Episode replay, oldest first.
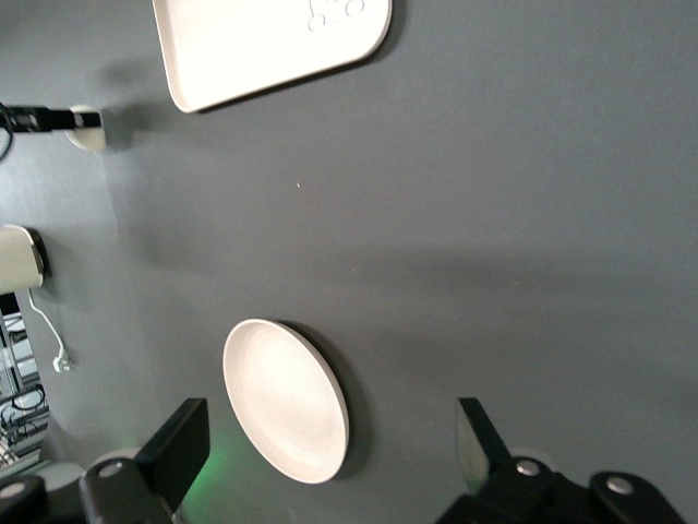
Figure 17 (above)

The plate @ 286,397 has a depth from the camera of 501 millimeters.
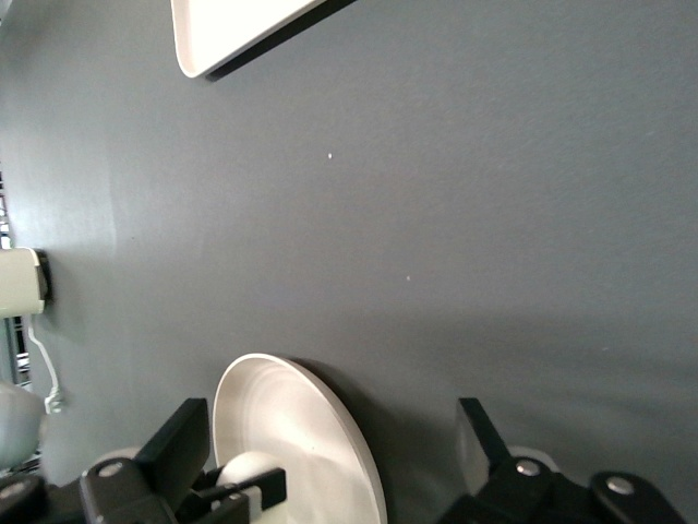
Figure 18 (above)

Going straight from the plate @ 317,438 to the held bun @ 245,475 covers 82 millimeters.
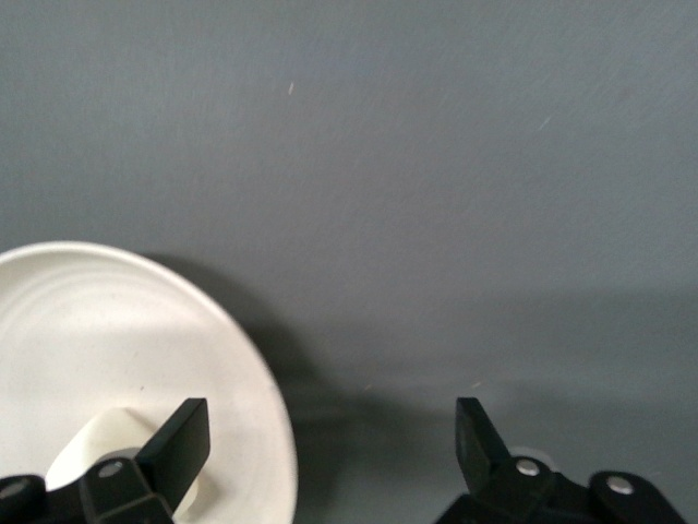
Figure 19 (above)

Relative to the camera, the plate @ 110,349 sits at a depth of 218 millimeters.
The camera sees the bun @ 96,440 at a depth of 218 millimeters.
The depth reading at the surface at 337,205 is 195 millimeters.
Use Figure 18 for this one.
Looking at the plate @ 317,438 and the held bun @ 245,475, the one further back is the plate.
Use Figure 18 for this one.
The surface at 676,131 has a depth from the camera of 161 millimeters.
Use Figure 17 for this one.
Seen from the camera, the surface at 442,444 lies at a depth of 381 millimeters.
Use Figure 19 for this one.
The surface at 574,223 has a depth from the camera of 181 millimeters.
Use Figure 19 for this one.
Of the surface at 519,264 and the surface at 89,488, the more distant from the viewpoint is the surface at 519,264.
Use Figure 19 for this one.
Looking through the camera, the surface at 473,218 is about 187 millimeters away.
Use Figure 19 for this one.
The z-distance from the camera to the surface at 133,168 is 207 millimeters.
